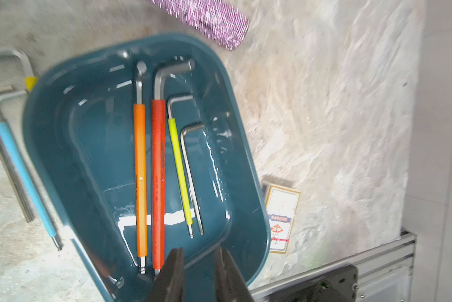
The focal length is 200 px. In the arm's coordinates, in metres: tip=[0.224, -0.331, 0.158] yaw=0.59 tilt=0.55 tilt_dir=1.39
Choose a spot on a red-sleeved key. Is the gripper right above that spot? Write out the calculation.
Red-sleeved key: at (157, 182)
Going straight down, the gripper lands at: (154, 174)
Gap right in the picture ~ 0.004 m
Gap up in the picture ~ -0.009 m
Picture right, in the arm's axes = (cos(yaw), sin(yaw)) = (cos(0.59), sin(0.59)) = (0.831, 0.556)
Picture up, in the arm's axes = (-sin(yaw), cos(yaw)) = (-0.556, 0.831)
Move = gap right * picture right + gap up * picture up = 0.004 * (0.831, 0.556) + (-0.009) * (-0.556, 0.831) = (0.008, -0.005) m
Target = tip + move = (0.224, -0.331) + (0.008, -0.005) = (0.232, -0.336) m
Distance to move = sqrt(0.008**2 + (-0.005)**2) = 0.009 m
Lined up (within 0.02 m)? 0.009 < 0.02, so yes
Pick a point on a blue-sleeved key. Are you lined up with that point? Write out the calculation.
Blue-sleeved key: at (26, 176)
Going straight down, the gripper lands at: (154, 174)
Gap right in the picture ~ -0.114 m
Gap up in the picture ~ 0.009 m
Picture right, in the arm's axes = (cos(yaw), sin(yaw)) = (cos(0.59), sin(0.59)) = (0.831, 0.556)
Picture up, in the arm's axes = (-sin(yaw), cos(yaw)) = (-0.556, 0.831)
Move = gap right * picture right + gap up * picture up = -0.114 * (0.831, 0.556) + 0.009 * (-0.556, 0.831) = (-0.100, -0.056) m
Target = tip + move = (0.224, -0.331) + (-0.100, -0.056) = (0.124, -0.387) m
Distance to move = sqrt((-0.100)**2 + (-0.056)**2) = 0.115 m
Lined up (within 0.02 m)? 0.115 >= 0.02, so no
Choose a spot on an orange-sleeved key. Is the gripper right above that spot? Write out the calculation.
Orange-sleeved key: at (140, 182)
Going straight down, the gripper lands at: (154, 174)
Gap right in the picture ~ -0.014 m
Gap up in the picture ~ -0.007 m
Picture right, in the arm's axes = (cos(yaw), sin(yaw)) = (cos(0.59), sin(0.59)) = (0.831, 0.556)
Picture up, in the arm's axes = (-sin(yaw), cos(yaw)) = (-0.556, 0.831)
Move = gap right * picture right + gap up * picture up = -0.014 * (0.831, 0.556) + (-0.007) * (-0.556, 0.831) = (-0.008, -0.014) m
Target = tip + move = (0.224, -0.331) + (-0.008, -0.014) = (0.216, -0.345) m
Distance to move = sqrt((-0.008)**2 + (-0.014)**2) = 0.016 m
Lined up (within 0.02 m)? 0.016 < 0.02, so yes
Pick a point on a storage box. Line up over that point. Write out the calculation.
Storage box: at (95, 138)
Going straight down, the gripper lands at: (154, 174)
Gap right in the picture ~ -0.057 m
Gap up in the picture ~ 0.039 m
Picture right, in the arm's axes = (cos(yaw), sin(yaw)) = (cos(0.59), sin(0.59)) = (0.831, 0.556)
Picture up, in the arm's axes = (-sin(yaw), cos(yaw)) = (-0.556, 0.831)
Move = gap right * picture right + gap up * picture up = -0.057 * (0.831, 0.556) + 0.039 * (-0.556, 0.831) = (-0.069, 0.001) m
Target = tip + move = (0.224, -0.331) + (-0.069, 0.001) = (0.155, -0.330) m
Distance to move = sqrt((-0.069)**2 + 0.001**2) = 0.069 m
Lined up already (within 0.02 m)? 0.069 >= 0.02, so no
